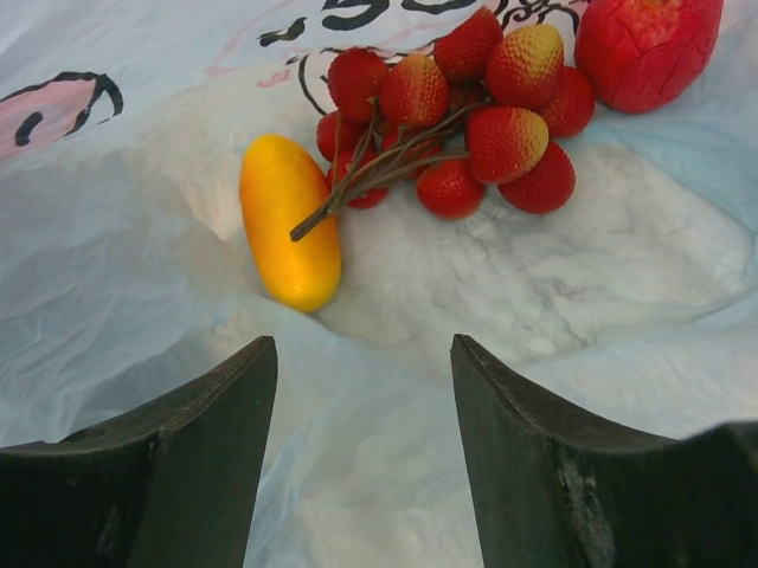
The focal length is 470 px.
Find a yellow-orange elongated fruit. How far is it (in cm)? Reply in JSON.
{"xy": [289, 220], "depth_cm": 25.5}
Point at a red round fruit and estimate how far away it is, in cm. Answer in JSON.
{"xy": [646, 47], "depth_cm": 21.4}
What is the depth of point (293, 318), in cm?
28.0
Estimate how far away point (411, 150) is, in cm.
24.7
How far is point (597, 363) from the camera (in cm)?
23.6
